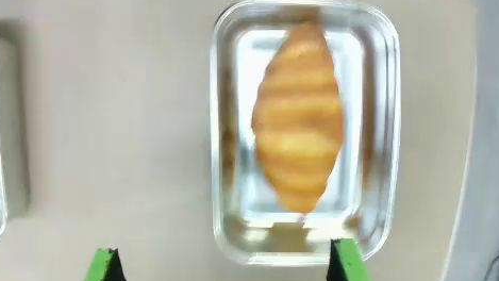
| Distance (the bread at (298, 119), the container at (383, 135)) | 2.6 inches |
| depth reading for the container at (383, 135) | 10.2 inches |
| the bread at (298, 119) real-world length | 5.3 inches |
